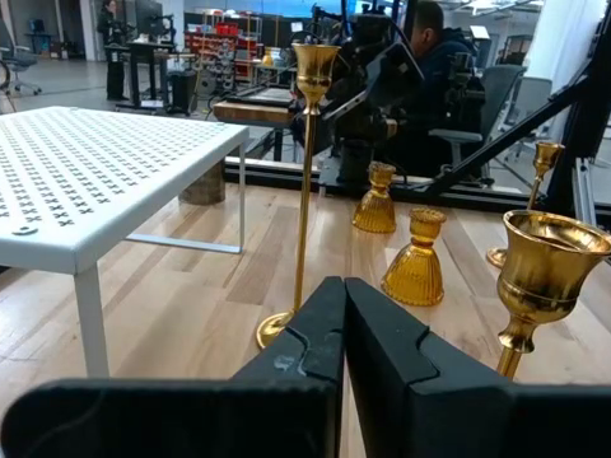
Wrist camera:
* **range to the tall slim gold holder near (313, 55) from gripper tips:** 20.3 cm
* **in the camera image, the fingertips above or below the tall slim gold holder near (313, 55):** below
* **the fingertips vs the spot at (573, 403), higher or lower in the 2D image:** higher
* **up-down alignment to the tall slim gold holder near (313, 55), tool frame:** up by 7.2 cm
